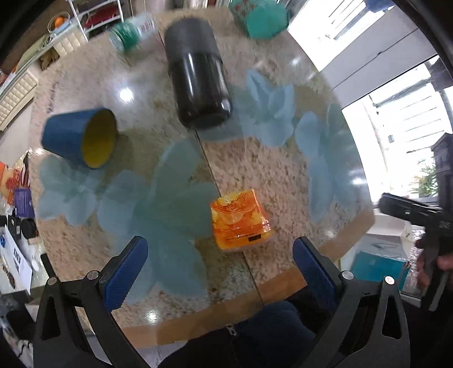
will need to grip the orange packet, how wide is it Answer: The orange packet: about 5.5 cm.
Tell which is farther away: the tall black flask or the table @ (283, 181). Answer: The farther one is the table.
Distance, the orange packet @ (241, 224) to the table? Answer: 11.3 cm or so.
